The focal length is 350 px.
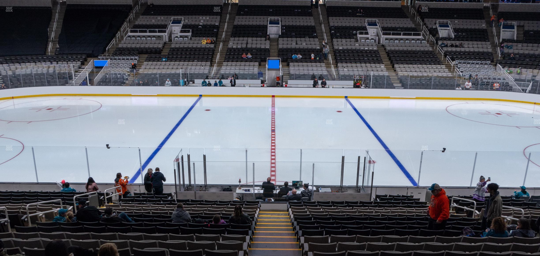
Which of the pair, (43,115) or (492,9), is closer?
(43,115)

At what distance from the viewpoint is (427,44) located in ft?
94.5

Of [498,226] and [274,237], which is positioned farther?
[274,237]

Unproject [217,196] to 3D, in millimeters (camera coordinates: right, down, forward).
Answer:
(-1373, 1774, 9156)

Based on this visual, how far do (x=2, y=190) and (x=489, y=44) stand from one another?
3278cm

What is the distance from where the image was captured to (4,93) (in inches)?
820

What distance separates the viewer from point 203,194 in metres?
9.17

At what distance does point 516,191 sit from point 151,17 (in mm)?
31267

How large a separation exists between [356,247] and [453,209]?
4.77 meters

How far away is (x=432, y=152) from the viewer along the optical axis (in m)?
9.25

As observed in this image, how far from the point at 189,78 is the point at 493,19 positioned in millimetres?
28213

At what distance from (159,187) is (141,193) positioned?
1.92 ft

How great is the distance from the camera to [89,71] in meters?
22.6

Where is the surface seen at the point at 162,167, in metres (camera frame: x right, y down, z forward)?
(-3.03, 1.12, 9.95)

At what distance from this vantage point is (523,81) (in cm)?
2106

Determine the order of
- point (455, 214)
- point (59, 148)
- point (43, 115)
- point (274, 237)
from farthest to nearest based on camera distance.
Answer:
point (43, 115), point (59, 148), point (455, 214), point (274, 237)

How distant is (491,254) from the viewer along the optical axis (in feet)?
13.3

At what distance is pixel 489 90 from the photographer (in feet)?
71.0

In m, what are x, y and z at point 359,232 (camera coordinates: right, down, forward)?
(1.36, 1.57, 5.34)

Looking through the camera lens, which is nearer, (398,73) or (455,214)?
(455,214)

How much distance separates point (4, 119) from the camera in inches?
646

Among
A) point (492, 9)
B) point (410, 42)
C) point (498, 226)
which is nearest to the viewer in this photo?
point (498, 226)

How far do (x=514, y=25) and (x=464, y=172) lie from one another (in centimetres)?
2898
